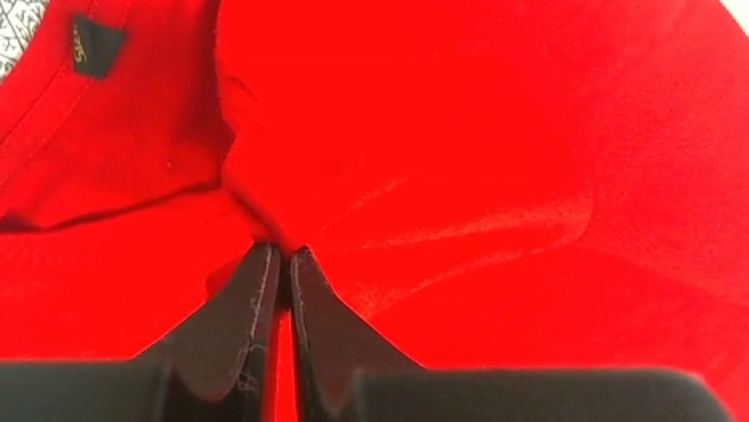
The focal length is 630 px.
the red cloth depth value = 21 cm
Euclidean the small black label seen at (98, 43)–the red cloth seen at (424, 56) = 10 cm
